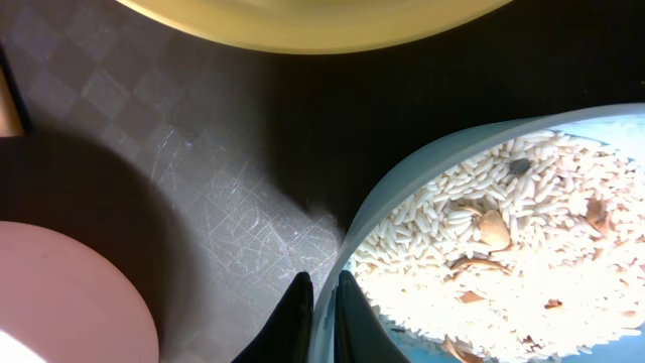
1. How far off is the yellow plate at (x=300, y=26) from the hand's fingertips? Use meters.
0.077 meters
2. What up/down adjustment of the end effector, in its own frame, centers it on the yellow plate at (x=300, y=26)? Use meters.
up: 0.072 meters
